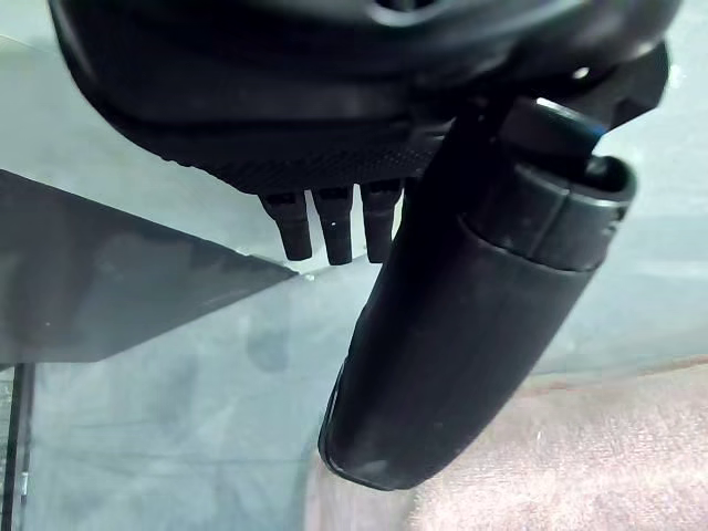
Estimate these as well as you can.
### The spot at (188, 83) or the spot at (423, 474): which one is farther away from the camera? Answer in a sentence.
Looking at the spot at (188, 83) and the spot at (423, 474), the one further back is the spot at (423, 474).

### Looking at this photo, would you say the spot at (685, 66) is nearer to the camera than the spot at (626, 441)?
no

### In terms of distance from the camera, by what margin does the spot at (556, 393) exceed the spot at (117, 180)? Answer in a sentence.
The spot at (556, 393) sits deeper in the scene than the spot at (117, 180), by 6.4 cm.

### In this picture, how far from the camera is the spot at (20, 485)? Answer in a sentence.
The camera sees the spot at (20, 485) at a depth of 60.2 cm.

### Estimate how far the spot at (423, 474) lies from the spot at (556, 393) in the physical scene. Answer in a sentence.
A straight line from the spot at (556, 393) to the spot at (423, 474) would be 16.4 cm long.

